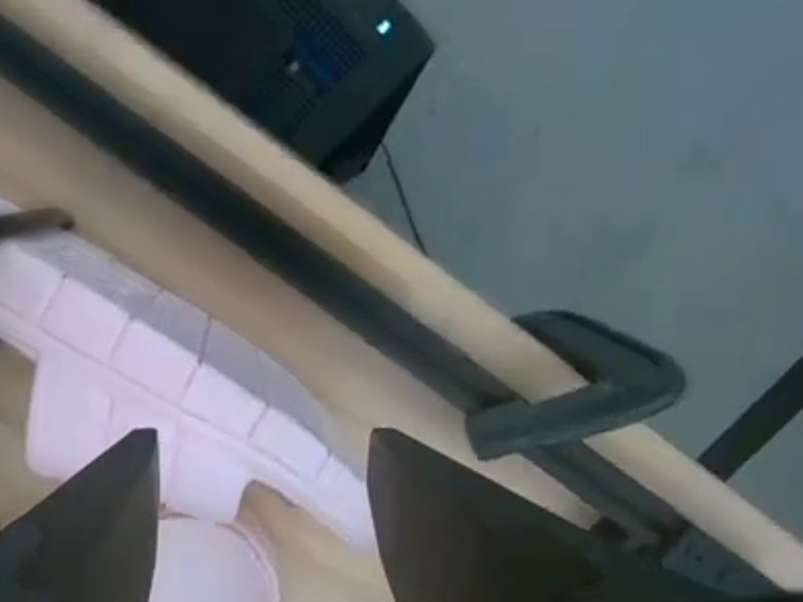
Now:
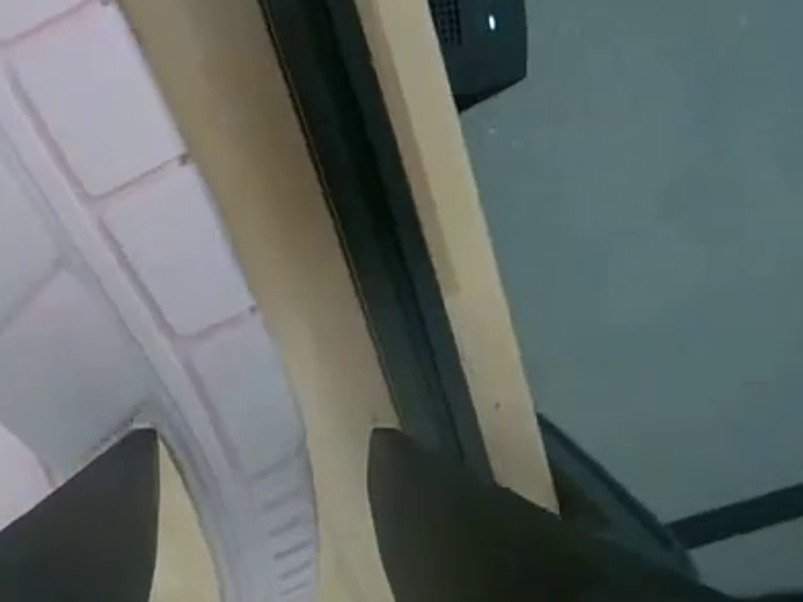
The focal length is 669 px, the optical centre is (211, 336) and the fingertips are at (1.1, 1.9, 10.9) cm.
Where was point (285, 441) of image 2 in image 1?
[318, 452]
